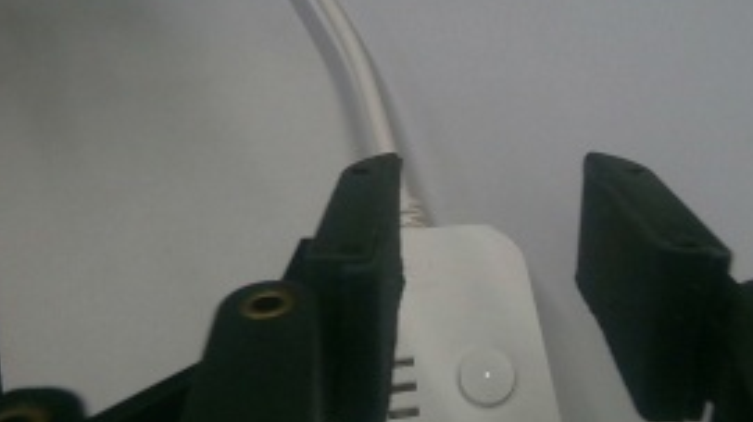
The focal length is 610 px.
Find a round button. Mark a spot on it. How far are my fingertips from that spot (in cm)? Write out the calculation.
Where the fingertips would meet: pixel (474, 198), depth ≈ 11.2 cm
Round button: pixel (487, 378), depth ≈ 15.5 cm
Ahead = object depth − fingertip depth = 15.5 − 11.2 = 4.3 cm
Right of the fingertips ≈ 0.7 cm
Down from the fingertips ≈ 4.9 cm
Total distance = √(ahead² + right² + down²) = √(4.3² + 0.7² + 4.9²) = 6.6 cm
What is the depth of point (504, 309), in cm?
16.7
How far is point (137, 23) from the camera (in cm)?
28.5
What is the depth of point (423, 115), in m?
0.25
